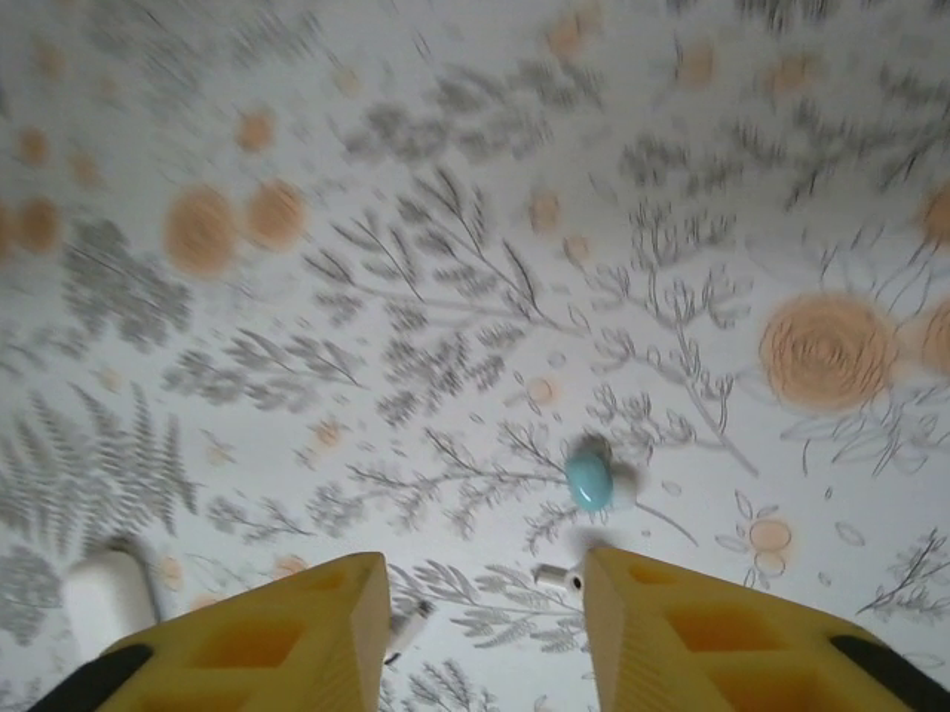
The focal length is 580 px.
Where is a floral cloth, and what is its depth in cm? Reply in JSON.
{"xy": [345, 258], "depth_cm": 24.3}
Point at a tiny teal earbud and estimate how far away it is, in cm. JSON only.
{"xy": [588, 473], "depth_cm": 20.5}
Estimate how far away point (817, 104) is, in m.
0.185
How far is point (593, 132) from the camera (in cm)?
20.7
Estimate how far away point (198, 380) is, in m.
0.273
